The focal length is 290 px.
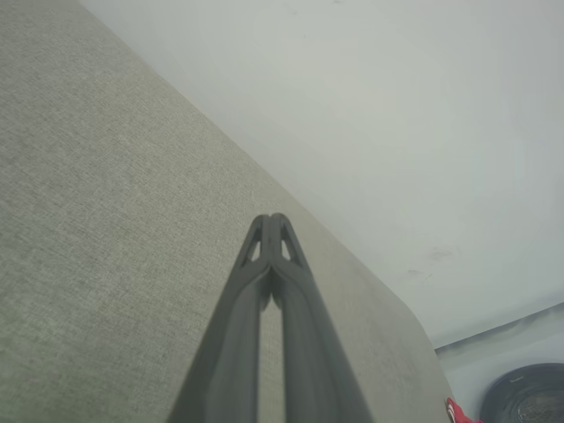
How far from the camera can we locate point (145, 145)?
0.868 feet

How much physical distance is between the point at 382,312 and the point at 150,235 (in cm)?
40.0

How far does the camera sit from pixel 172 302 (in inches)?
7.89

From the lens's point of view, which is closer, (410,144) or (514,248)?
(410,144)

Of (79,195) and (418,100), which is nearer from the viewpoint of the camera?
(79,195)

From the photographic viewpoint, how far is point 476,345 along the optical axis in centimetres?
111.3

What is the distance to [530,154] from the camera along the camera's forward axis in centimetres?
66.2

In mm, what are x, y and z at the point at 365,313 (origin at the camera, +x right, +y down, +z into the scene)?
(121, 148, 423)

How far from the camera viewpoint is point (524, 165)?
679mm

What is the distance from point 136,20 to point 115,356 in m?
0.598

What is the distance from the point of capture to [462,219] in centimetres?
77.7

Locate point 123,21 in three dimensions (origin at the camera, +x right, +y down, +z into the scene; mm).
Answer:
(-302, -361, 520)

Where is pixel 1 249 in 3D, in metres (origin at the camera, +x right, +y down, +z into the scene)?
(-0.145, 0.020, 0.143)

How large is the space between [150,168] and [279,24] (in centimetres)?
42.2

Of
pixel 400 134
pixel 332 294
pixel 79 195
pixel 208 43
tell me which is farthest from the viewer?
pixel 400 134

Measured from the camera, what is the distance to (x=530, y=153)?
2.167 ft

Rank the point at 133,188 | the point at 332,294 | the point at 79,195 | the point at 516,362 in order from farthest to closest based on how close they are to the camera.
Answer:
1. the point at 516,362
2. the point at 332,294
3. the point at 133,188
4. the point at 79,195

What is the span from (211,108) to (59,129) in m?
0.440

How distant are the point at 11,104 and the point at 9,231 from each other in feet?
0.324

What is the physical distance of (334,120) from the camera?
0.622 meters

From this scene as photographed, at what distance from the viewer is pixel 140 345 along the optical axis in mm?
172

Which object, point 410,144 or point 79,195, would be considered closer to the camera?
point 79,195

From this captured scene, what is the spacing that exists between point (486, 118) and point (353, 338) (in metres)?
0.574
